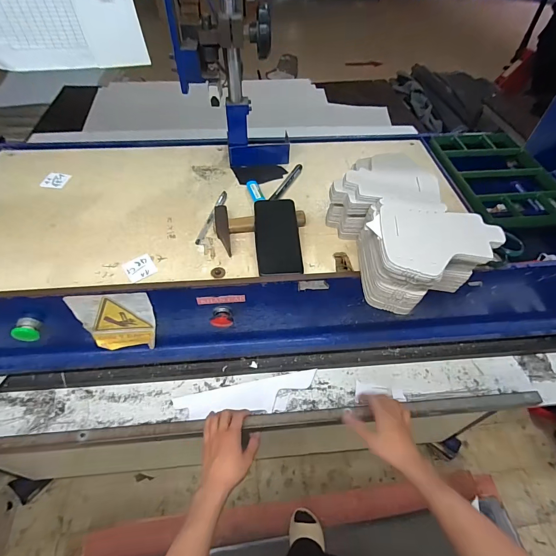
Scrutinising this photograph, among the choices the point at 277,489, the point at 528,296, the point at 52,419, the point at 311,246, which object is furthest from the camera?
the point at 277,489

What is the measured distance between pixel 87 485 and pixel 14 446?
3.232ft

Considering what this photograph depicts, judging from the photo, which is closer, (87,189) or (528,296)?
(87,189)

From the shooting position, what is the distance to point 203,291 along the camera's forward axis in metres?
0.56

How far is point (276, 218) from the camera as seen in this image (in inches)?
23.62

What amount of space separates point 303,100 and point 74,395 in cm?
169.1

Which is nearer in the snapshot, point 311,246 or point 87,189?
point 311,246

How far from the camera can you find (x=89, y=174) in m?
0.73

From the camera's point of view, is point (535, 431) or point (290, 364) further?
point (535, 431)

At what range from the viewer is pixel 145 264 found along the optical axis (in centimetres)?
57.3

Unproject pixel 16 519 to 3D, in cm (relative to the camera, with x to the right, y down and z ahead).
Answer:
(-106.9, 98.8, 137.9)

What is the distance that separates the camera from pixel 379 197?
0.55 metres

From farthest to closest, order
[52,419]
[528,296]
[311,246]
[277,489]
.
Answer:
1. [277,489]
2. [528,296]
3. [52,419]
4. [311,246]

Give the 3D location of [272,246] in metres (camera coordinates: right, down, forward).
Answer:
(-0.010, -0.055, 0.583)

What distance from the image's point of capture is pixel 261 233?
591 mm

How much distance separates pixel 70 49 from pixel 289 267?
1.867ft

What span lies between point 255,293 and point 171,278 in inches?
5.56

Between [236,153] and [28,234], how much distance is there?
0.43 meters

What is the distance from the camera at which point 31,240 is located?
604 mm

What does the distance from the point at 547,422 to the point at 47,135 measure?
260.1 centimetres

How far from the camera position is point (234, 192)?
2.308 feet

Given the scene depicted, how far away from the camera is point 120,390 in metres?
0.71

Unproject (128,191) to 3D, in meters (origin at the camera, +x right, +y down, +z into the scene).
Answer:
(-0.311, -0.180, 0.701)
